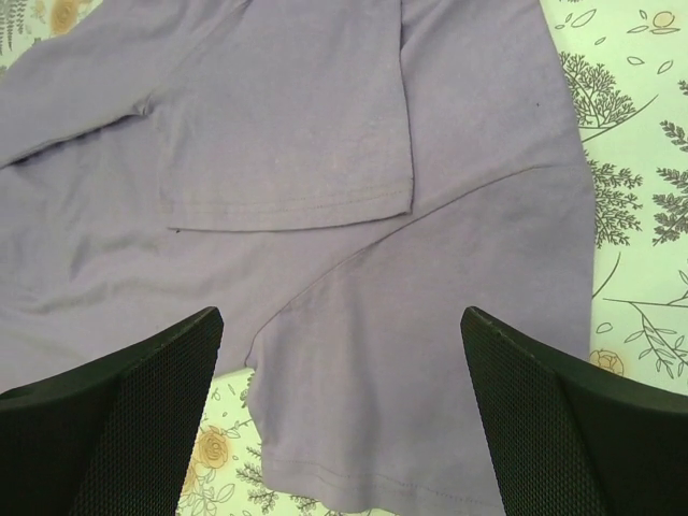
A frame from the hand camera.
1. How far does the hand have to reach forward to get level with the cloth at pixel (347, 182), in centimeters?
12 cm
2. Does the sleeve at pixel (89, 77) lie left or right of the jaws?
left
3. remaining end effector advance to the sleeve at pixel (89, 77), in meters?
0.28 m
